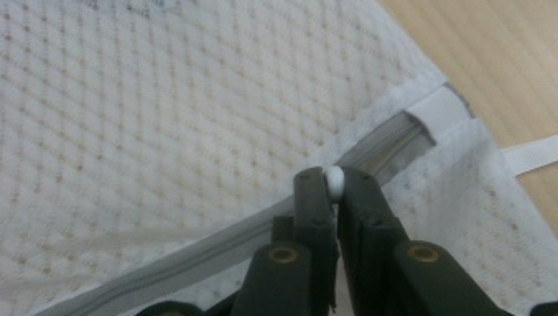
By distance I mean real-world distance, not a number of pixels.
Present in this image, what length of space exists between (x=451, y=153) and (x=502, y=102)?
0.115ft

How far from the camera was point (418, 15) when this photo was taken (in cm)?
15.3

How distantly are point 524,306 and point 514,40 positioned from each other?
0.360ft

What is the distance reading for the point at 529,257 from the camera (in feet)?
0.41

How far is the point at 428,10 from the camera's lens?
15.4 centimetres

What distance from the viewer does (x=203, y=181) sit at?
0.428 ft

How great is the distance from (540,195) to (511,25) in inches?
2.98

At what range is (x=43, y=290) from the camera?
0.352 ft

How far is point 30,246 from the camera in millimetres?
123

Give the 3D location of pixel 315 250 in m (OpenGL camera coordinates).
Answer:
(0.007, -0.019, -0.072)

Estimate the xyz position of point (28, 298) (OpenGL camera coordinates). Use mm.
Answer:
(-71, -40, -103)

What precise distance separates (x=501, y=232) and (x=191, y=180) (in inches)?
4.53

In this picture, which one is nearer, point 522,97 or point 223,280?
point 223,280

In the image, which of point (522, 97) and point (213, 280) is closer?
point (213, 280)

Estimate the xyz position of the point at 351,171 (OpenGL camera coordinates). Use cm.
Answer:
(2.0, -0.4, -9.7)

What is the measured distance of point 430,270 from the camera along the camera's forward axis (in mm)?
61

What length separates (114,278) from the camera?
0.10 meters

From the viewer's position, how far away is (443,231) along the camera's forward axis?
12.8cm

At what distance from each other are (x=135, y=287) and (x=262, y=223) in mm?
41

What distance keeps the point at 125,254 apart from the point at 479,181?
127 millimetres

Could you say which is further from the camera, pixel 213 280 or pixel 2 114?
pixel 2 114
